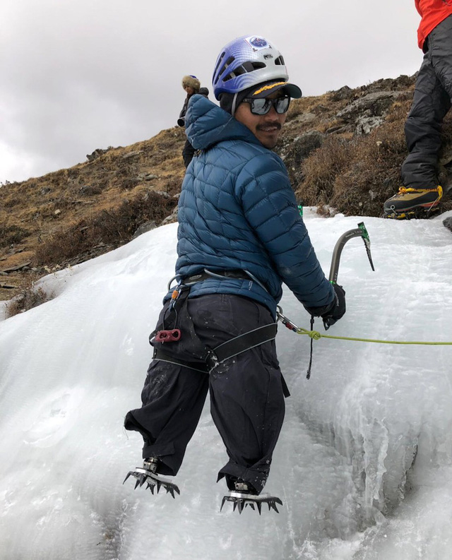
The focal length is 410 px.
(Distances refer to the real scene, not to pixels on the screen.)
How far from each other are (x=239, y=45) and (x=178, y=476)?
6.83 feet

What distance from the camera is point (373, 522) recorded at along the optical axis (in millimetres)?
1770

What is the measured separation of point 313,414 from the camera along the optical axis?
6.71 feet

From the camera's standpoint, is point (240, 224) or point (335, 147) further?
point (335, 147)

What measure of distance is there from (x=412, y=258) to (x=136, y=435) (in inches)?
77.6

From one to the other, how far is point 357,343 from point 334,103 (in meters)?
13.9

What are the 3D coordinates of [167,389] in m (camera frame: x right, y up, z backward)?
(-0.25, -0.46, -1.75)

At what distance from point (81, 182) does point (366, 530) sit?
698 inches

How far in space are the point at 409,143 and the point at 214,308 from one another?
10.0 ft

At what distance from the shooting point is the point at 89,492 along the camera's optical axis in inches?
87.2

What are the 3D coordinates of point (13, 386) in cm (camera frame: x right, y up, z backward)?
(-157, -79, -305)

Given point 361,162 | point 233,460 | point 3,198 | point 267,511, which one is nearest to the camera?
point 233,460

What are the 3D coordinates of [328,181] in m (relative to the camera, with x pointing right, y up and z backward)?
(1.19, 1.15, -4.81)

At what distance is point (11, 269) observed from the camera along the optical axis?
26.5ft

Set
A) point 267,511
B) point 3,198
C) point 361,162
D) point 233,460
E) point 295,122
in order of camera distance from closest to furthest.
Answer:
point 233,460 → point 267,511 → point 361,162 → point 295,122 → point 3,198

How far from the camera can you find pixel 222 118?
1.80 metres

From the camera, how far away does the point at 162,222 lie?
7.57m

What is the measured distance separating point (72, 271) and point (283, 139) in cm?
536

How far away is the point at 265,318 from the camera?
5.77 ft

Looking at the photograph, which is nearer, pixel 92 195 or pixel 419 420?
pixel 419 420

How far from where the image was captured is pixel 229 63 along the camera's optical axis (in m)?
1.86

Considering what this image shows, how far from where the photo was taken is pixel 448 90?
10.8 ft

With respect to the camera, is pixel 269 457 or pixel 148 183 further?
pixel 148 183
